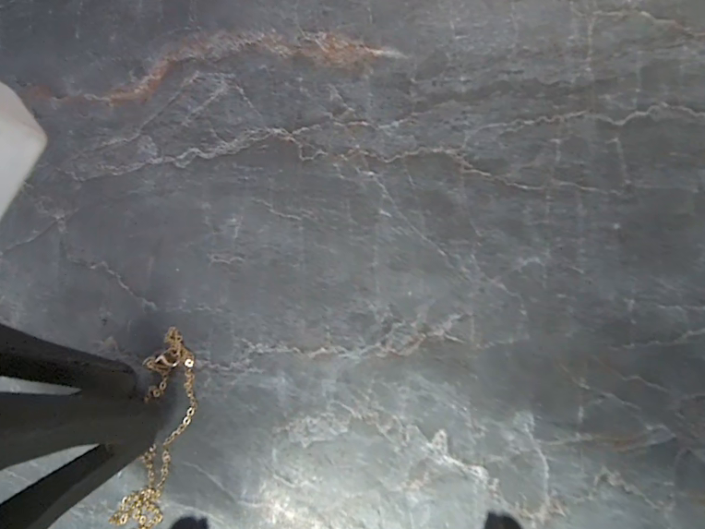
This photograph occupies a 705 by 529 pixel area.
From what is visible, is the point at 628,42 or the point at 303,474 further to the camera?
the point at 303,474

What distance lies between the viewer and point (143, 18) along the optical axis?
23.9 centimetres

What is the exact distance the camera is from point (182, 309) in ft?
0.732

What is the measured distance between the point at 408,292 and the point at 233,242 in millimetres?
65

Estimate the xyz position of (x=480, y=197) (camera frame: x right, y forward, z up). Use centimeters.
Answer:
(3.9, 18.9, 2.0)

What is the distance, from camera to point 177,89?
23.1cm

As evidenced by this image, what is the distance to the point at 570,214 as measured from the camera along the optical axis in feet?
0.590

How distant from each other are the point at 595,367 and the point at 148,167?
0.167 meters

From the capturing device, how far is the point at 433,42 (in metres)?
0.197

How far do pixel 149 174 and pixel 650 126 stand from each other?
0.171m

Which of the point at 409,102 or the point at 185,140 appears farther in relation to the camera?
the point at 185,140

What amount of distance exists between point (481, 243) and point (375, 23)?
78 mm

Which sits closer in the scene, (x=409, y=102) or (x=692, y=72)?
(x=692, y=72)

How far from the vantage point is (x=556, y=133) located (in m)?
0.182

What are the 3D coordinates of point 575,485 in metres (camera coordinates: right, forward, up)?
(0.060, 0.176, -0.055)

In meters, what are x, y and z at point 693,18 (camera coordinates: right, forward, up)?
(0.096, 0.172, 0.065)

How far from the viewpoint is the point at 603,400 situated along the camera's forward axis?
175 millimetres

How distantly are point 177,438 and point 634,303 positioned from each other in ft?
0.501

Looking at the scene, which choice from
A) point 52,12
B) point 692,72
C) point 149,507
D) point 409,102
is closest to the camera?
point 692,72

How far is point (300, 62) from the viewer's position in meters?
0.213

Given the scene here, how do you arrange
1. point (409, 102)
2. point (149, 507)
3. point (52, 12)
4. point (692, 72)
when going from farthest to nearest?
point (52, 12) > point (149, 507) > point (409, 102) > point (692, 72)

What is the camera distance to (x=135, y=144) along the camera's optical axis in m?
0.236

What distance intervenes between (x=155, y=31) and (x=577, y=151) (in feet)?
0.536
